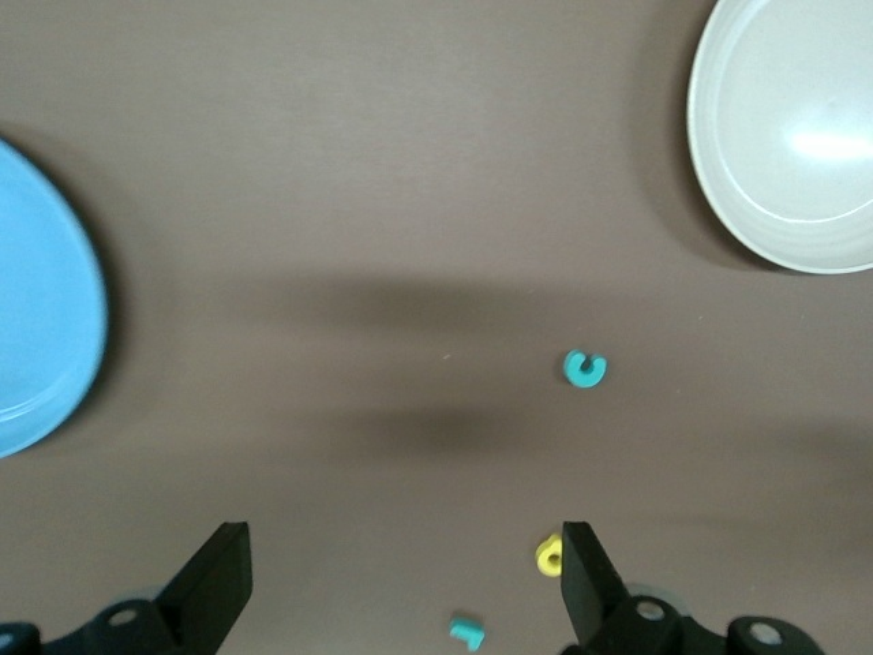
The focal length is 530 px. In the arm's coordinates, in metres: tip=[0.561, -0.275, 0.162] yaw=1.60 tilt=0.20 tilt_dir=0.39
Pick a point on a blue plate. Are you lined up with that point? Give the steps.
Blue plate: at (52, 292)
Going straight down, the gripper lands at: (403, 356)
Offset right in the image ~ -0.197 m
Offset up in the image ~ 0.050 m
Image right, in the arm's axes = (cos(yaw), sin(yaw)) = (cos(1.60), sin(1.60)) = (-0.029, 1.000)
Image up, in the arm's axes = (-sin(yaw), cos(yaw)) = (-1.000, -0.029)
Move = offset right * image right + offset up * image up = -0.197 * (-0.029, 1.000) + 0.050 * (-1.000, -0.029) = (-0.044, -0.198) m
Target = tip + move = (0.561, -0.275) + (-0.044, -0.198) = (0.517, -0.473) m
Length of the move = sqrt((-0.044)**2 + (-0.198)**2) = 0.203 m
Lined up (within 0.02 m)? 0.203 >= 0.02, so no
